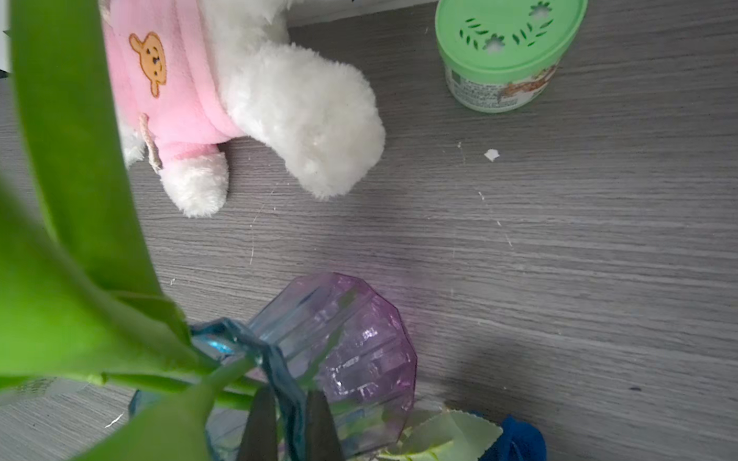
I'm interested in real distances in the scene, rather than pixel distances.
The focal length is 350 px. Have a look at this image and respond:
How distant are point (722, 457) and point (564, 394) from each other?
0.191 feet

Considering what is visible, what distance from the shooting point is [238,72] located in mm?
204

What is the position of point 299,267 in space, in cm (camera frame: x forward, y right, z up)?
(25.8, -5.3, -2.6)

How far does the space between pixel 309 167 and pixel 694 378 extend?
8.10 inches

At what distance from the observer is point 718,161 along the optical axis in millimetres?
207

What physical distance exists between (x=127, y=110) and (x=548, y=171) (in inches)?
11.32

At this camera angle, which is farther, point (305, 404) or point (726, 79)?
point (726, 79)

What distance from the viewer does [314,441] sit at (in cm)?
7.4

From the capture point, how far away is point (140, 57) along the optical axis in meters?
0.210

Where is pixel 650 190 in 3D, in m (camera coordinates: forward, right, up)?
(0.212, 0.144, 0.021)

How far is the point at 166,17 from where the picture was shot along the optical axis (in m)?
0.197

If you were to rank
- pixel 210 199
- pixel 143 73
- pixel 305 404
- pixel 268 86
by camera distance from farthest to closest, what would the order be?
1. pixel 210 199
2. pixel 143 73
3. pixel 268 86
4. pixel 305 404

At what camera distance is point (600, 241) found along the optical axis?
0.214m

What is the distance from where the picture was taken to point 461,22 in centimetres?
19.3

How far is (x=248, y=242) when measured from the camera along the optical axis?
0.272 meters

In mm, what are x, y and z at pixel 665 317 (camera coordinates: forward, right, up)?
(203, 142, -39)

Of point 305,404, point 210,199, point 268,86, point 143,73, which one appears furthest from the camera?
point 210,199

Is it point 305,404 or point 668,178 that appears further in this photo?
point 668,178

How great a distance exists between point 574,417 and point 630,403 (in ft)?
0.084

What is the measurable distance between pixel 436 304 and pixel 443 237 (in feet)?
0.128

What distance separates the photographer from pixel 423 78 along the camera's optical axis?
0.826 feet

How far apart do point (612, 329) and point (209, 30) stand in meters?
0.271
